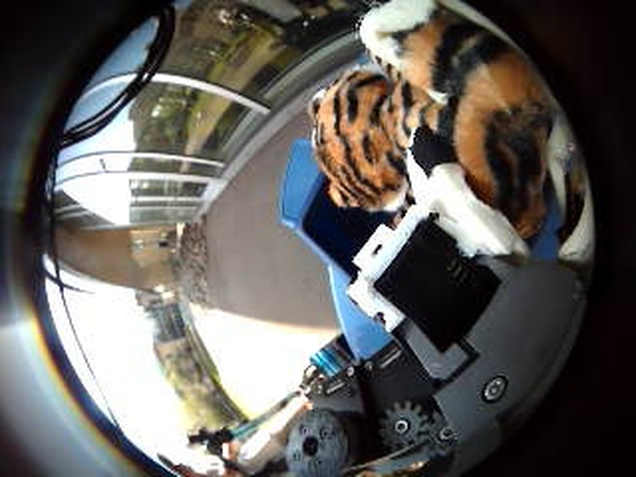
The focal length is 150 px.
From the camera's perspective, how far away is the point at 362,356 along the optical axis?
262mm

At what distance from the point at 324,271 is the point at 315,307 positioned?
38.9 centimetres

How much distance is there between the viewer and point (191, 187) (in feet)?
7.22

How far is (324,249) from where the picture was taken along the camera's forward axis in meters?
0.19

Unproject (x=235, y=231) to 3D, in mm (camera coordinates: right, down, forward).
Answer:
(-1287, -42, 2217)

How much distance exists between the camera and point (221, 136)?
58.46 inches

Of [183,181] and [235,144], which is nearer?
[235,144]

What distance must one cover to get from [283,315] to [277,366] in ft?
3.77

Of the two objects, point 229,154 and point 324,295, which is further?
point 229,154

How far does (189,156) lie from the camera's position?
147.4cm

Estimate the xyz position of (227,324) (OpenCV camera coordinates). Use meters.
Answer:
(-2.109, 2.147, 2.898)

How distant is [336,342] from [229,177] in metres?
2.64

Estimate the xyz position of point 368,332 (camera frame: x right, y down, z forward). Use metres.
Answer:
(0.101, 0.193, 0.254)

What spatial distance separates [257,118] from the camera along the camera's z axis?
1.36 metres

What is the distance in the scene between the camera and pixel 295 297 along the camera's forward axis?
4.852ft

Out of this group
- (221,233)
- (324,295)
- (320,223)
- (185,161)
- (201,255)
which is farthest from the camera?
(201,255)

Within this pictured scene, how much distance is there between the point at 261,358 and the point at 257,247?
6.769 feet

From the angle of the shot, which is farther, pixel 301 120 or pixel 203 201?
pixel 203 201

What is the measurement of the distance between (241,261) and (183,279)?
4.56 metres

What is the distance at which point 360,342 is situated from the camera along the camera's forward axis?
10.41 inches

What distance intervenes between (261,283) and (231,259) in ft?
3.11

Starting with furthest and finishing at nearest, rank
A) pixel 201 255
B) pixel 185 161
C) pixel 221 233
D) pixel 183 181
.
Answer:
pixel 201 255 > pixel 221 233 > pixel 183 181 > pixel 185 161

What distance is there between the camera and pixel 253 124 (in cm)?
141.0
